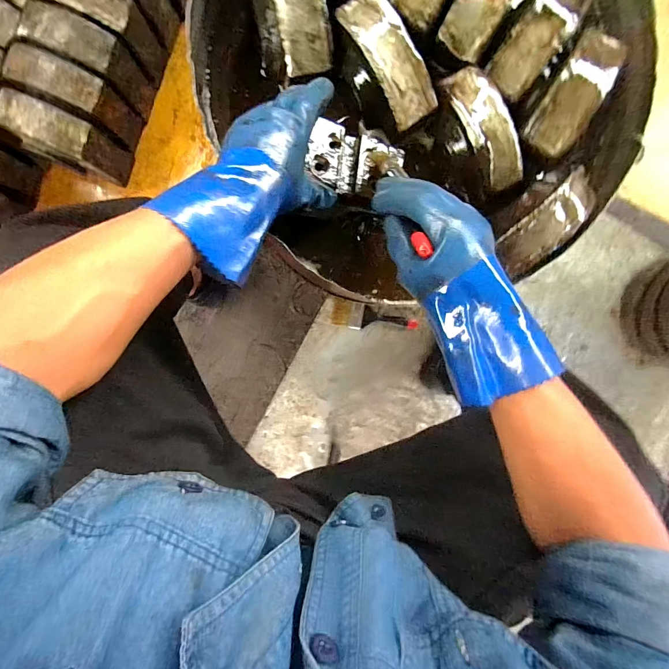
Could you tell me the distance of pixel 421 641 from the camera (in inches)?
9.38

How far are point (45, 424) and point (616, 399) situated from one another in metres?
1.255

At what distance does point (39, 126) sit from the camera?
1.939 ft

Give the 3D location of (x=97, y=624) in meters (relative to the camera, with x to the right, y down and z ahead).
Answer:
(-0.109, 0.133, 0.157)

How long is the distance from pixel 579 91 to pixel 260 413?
0.810 metres

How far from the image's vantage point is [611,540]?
25.1 cm

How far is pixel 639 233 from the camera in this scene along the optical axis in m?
0.886

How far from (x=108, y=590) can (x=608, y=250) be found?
3.623 feet

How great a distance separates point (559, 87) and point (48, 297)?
592 mm

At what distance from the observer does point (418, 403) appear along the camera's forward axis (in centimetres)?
87.0

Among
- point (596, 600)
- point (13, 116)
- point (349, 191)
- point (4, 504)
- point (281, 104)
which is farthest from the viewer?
point (13, 116)

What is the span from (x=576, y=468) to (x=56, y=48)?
0.953 m

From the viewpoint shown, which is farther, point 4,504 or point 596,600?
point 596,600

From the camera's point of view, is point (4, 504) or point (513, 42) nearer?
point (4, 504)

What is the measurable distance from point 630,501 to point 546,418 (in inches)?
3.23

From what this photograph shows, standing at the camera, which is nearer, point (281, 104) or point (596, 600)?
point (596, 600)

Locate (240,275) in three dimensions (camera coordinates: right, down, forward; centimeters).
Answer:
(-8.9, -5.6, 32.1)

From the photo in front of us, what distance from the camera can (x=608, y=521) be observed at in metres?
0.255

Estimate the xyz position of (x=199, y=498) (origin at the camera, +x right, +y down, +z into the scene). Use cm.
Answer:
(-9.4, 11.3, 23.6)

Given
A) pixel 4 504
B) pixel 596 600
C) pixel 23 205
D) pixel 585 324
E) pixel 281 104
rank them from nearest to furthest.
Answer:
pixel 4 504
pixel 596 600
pixel 281 104
pixel 23 205
pixel 585 324

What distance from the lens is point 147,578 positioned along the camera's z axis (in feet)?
0.609

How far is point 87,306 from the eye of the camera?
0.798 ft

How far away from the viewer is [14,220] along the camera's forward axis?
727 mm
